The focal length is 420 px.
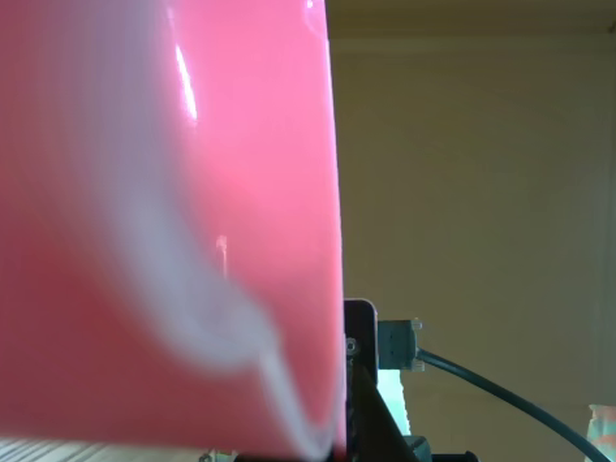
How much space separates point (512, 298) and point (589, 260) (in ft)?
0.456

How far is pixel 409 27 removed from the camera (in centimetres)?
72.8

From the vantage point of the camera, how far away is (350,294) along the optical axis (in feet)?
2.608

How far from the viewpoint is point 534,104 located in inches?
26.89

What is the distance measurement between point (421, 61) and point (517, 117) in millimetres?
195

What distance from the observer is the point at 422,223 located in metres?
0.748

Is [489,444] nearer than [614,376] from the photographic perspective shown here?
No

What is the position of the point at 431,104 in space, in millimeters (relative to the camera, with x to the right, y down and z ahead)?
(220, -224, 735)

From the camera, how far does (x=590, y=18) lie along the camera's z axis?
2.086 feet

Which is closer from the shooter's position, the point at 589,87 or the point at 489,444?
the point at 589,87

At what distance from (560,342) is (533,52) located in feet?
1.628

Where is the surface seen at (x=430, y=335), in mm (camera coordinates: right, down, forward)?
(223, 189, 751)

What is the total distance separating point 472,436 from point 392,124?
1.925 ft

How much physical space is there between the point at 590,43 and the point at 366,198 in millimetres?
450

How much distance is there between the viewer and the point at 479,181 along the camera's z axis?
0.715 metres

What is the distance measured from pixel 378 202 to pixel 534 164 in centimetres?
27.5

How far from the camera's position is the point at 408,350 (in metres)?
0.192

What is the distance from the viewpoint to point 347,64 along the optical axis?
2.562 ft

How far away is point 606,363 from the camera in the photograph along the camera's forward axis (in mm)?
666

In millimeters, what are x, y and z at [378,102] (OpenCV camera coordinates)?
(129, -235, 764)

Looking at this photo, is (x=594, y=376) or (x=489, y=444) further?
(x=489, y=444)
